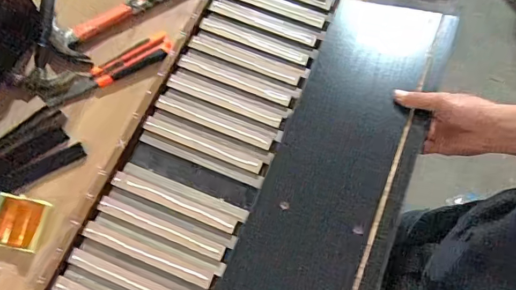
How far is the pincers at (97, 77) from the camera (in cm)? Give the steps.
Endpoints: (19, 86), (171, 42)
True size ≈ 23.4 cm
Size in pixels = sqrt((171 - 19)^2 + (86 - 42)^2) = 158 px
Focal length ≈ 420 px
Distance = focal length * true size / size in pixels = 420 * 23.4 / 158 = 62.2 cm
